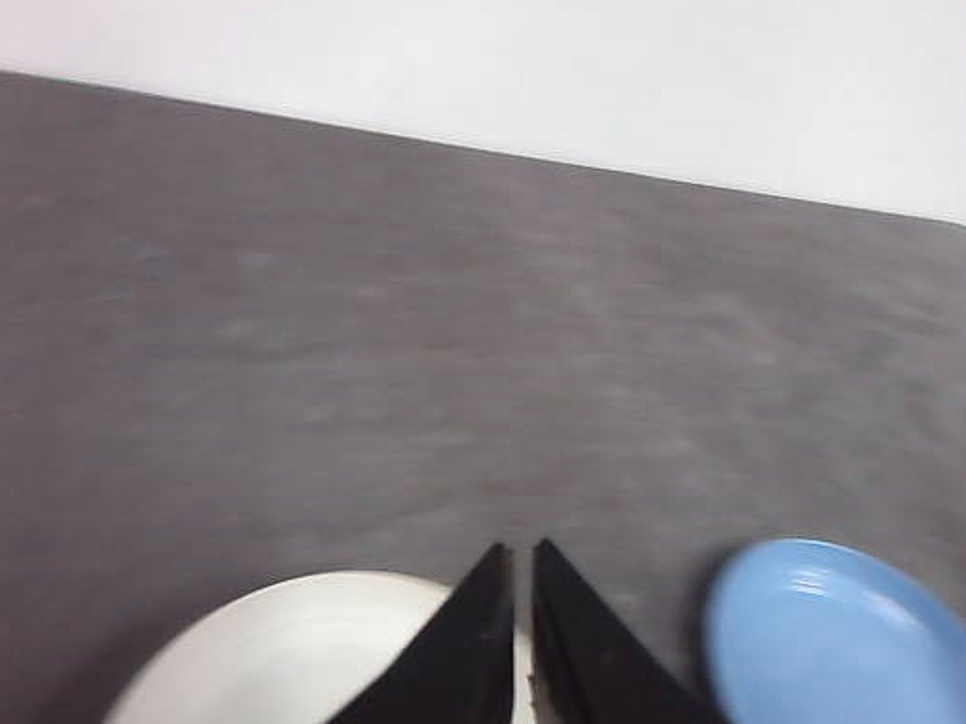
Would the blue plate at (870, 683) mostly fit inside a crop of the image's left half?
=> no
Looking at this photo's reflection in a mirror, which side of the picture is the white plate at (285, 704) on, left or right?
=> right
